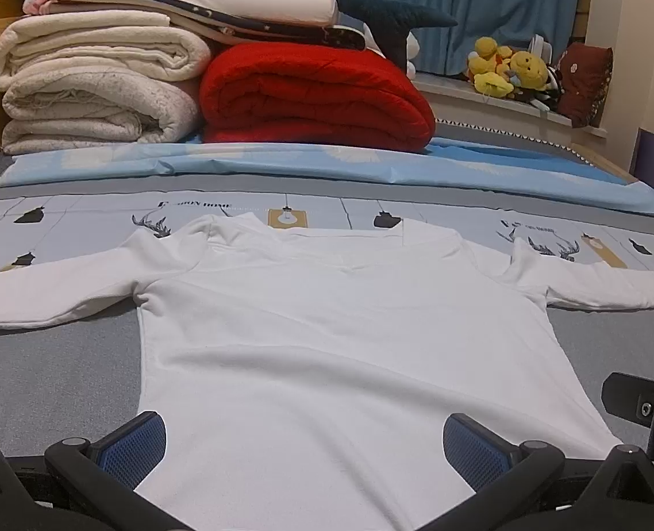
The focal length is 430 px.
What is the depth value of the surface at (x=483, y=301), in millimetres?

503

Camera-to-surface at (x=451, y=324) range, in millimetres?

452

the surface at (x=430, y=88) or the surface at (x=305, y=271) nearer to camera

surface at (x=305, y=271)

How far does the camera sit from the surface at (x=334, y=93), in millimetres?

917

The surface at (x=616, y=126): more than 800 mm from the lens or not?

Yes.

